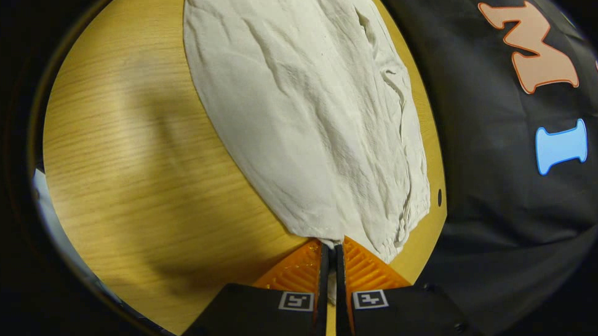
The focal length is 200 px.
quick check: the spot at (258, 155) or the spot at (162, 134) closer to cam?
Options: the spot at (258, 155) | the spot at (162, 134)
the spot at (162, 134)

So how far away from us is the spot at (342, 252) in this picture?
Options: 27 millimetres | 43 millimetres | 70 millimetres | 112 millimetres
112 millimetres

Please tell me whether the spot at (321, 242) or the spot at (244, 137) is farther from the camera.
Options: the spot at (321, 242) | the spot at (244, 137)
the spot at (321, 242)

